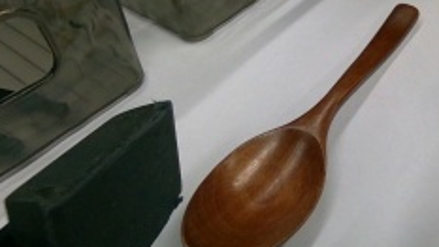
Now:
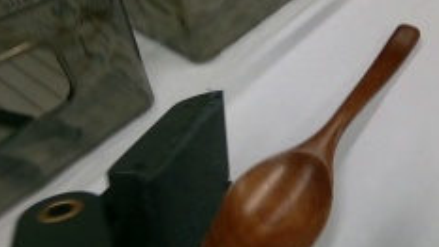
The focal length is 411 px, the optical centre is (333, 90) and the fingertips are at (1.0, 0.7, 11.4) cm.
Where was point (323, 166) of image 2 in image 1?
[316, 143]
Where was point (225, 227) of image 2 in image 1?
[213, 203]
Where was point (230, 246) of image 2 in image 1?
[218, 222]
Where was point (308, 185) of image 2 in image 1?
[300, 162]
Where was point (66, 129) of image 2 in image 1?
[51, 104]
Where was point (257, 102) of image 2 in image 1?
[249, 80]
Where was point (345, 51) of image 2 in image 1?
[342, 30]
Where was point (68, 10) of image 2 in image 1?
out of view
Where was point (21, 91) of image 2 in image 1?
[1, 63]
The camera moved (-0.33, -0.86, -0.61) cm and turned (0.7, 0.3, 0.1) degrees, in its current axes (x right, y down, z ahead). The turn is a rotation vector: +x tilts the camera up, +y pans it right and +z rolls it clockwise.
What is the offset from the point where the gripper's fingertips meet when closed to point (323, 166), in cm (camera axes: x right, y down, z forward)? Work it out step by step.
Match in image 1: (316, 143)
Lens distortion: small
Corrected for the turn = (316, 143) rotated by (-0.7, -0.3, -0.1) degrees = (314, 148)
Parallax in y = 148 - 166 = -18 px
Pixels from centre = 148 - 90 = 58 px
Depth = (focal length · move down - pixels from centre · move ahead) / parallax = (411 · (-0.86) - 58 · (-0.61)) / (-18) = (-353.46 - (-35.38)) / (-18) = -318.08 / (-18) = 17.7 cm
Right of the camera = (x - centre x) · depth / focal length = (323 - 333) · 17.7 / 411 = -0.4 cm
Down from the camera = (y - centre y) · depth / focal length = (166 - 90) · 17.7 / 411 = 3.3 cm
From the fingertips = (right, down, depth) - fingertips = (-0.4, 3.3, 17.7) - (1.0, 0.7, 11.4) = (-1.4, 2.6, 6.3) cm
Would the fingertips close on that exact spot? no
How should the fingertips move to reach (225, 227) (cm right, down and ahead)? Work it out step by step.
Match in image 1: (213, 203)
Lens distortion: small
Corrected for the turn = (213, 203) rotated by (-0.7, -0.3, -0.1) degrees = (210, 209)
Parallax in y = 209 - 227 = -18 px
Pixels from centre = 209 - 90 = 119 px
Depth = (focal length · move down - pixels from centre · move ahead) / parallax = (411 · (-0.86) - 119 · (-0.61)) / (-18) = (-353.46 - (-72.59)) / (-18) = -280.87 / (-18) = 15.6 cm
Right of the camera = (x - centre x) · depth / focal length = (225 - 333) · 15.6 / 411 = -4.1 cm
Down from the camera = (y - centre y) · depth / focal length = (227 - 90) · 15.6 / 411 = 5.2 cm
From the fingertips = (right, down, depth) - fingertips = (-4.1, 5.2, 15.6) - (1.0, 0.7, 11.4) = (-5.1, 4.5, 4.2) cm
Would the fingertips close on that exact spot? no
